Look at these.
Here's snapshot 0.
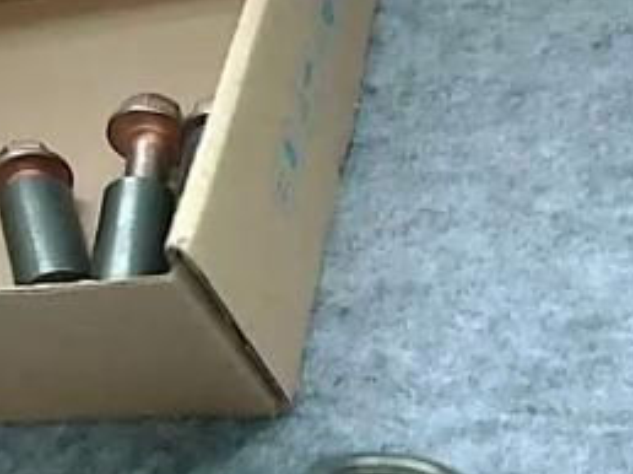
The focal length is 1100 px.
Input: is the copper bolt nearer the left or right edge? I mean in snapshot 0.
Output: left
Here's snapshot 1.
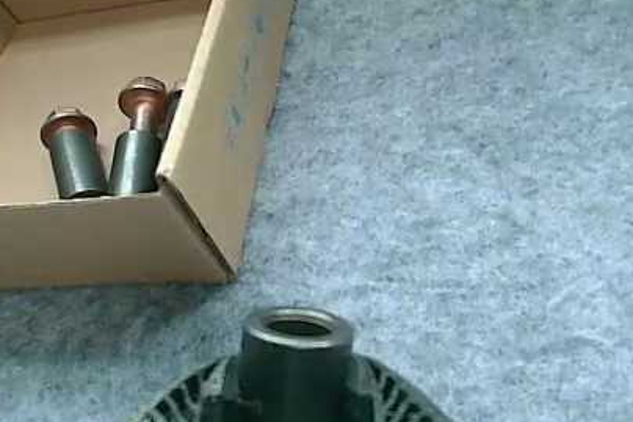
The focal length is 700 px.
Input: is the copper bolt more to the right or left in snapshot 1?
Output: left
